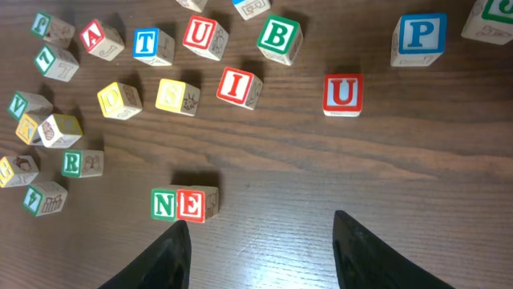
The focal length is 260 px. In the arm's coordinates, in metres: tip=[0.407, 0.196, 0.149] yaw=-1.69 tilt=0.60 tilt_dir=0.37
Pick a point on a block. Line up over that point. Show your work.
Block: at (421, 28)
Spot straight below the gripper: (306, 195)
Error right in the image ≈ 0.091 m
Error up in the image ≈ 0.129 m
Image right, in the arm's axes = (cos(yaw), sin(yaw)) = (cos(-1.69), sin(-1.69)) = (-0.119, -0.993)
Image up, in the arm's axes = (-sin(yaw), cos(yaw)) = (0.993, -0.119)
Move = error right · image right + error up · image up = 0.091 · (-0.119, -0.993) + 0.129 · (0.993, -0.119) = (0.117, -0.106) m
New position = tip + move = (0.407, 0.196) + (0.117, -0.106) = (0.524, 0.090) m
Length of the move = √(0.117² + (-0.106)²) = 0.158 m
Lined up before moving (within 0.02 m)? 0.158 ≥ 0.02, so no
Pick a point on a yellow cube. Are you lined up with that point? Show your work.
Yellow cube: at (179, 95)
Spot straight below the gripper: (306, 195)
Error right in the image ≈ -0.117 m
Error up in the image ≈ 0.096 m
Image right, in the arm's axes = (cos(yaw), sin(yaw)) = (cos(-1.69), sin(-1.69)) = (-0.119, -0.993)
Image up, in the arm's axes = (-sin(yaw), cos(yaw)) = (0.993, -0.119)
Move = error right · image right + error up · image up = -0.117 · (-0.119, -0.993) + 0.096 · (0.993, -0.119) = (0.109, 0.105) m
New position = tip + move = (0.407, 0.196) + (0.109, 0.105) = (0.516, 0.301) m
Length of the move = √(0.109² + 0.105²) = 0.151 m
Lined up (within 0.02 m)? 0.151 ≥ 0.02, so no
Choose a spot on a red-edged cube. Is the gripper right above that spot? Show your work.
Red-edged cube: at (342, 103)
Spot straight below the gripper: (306, 195)
Error right in the image ≈ 0.034 m
Error up in the image ≈ 0.078 m
Image right, in the arm's axes = (cos(yaw), sin(yaw)) = (cos(-1.69), sin(-1.69)) = (-0.119, -0.993)
Image up, in the arm's axes = (-sin(yaw), cos(yaw)) = (0.993, -0.119)
Move = error right · image right + error up · image up = 0.034 · (-0.119, -0.993) + 0.078 · (0.993, -0.119) = (0.073, -0.043) m
New position = tip + move = (0.407, 0.196) + (0.073, -0.043) = (0.480, 0.153) m
Length of the move = √(0.073² + (-0.043)²) = 0.085 m
Lined up (within 0.02 m)? 0.085 ≥ 0.02, so no
